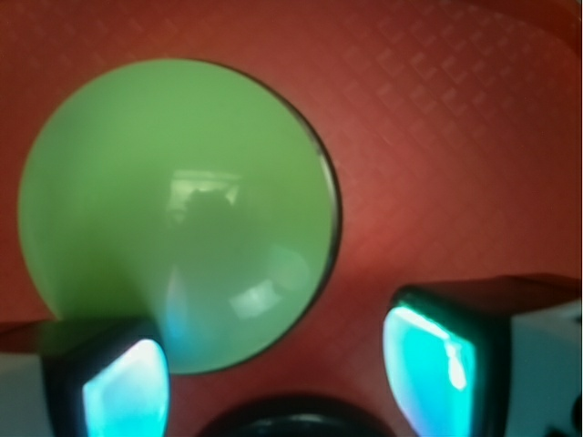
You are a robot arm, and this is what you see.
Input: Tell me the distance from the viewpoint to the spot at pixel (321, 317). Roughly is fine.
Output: About 4 inches
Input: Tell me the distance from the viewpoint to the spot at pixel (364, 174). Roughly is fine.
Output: About 4 inches
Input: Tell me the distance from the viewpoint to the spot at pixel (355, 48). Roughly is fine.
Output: About 4 inches
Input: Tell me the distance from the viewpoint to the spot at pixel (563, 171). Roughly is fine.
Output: About 4 inches
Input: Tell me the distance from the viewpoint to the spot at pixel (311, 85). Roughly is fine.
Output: About 4 inches
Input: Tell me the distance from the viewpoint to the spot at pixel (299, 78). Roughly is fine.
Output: About 4 inches
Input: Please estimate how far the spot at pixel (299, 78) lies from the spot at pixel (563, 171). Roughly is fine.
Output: About 4 inches
